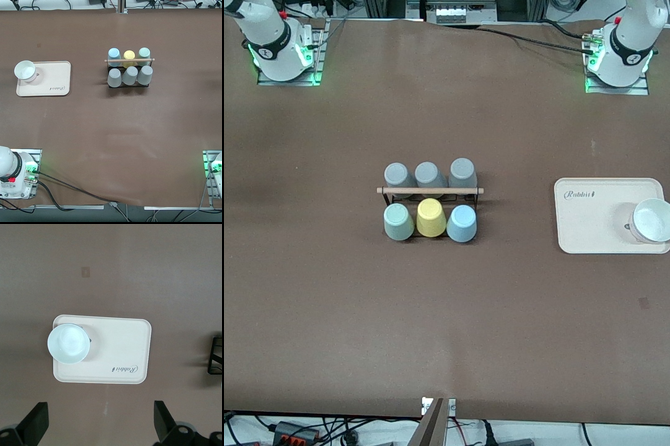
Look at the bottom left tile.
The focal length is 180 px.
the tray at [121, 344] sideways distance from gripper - right: 35 millimeters
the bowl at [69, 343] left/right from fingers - left: 127 millimeters
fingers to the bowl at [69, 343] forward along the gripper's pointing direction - 392 millimeters
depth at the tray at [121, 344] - 582 millimeters
